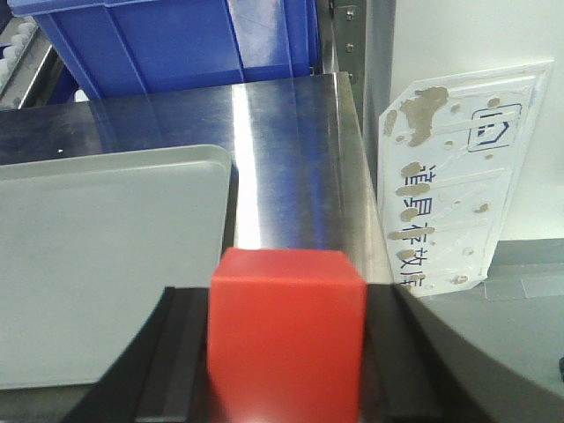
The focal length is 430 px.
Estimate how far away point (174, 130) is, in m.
0.506
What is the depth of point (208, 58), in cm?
55.6
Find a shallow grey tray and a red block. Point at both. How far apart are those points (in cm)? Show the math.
Shallow grey tray: at (100, 231), depth ~ 40.0 cm
Red block: at (286, 307), depth ~ 9.3 cm
Gap in the image plane ~ 16.8 cm
Depth gap = 40.0 - 9.3 = 30.7 cm
Distance = sqrt(gap in the image plane**2 + depth gap**2) = sqrt(16.8**2 + 30.7**2) = 35.0 cm
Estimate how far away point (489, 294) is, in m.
1.171
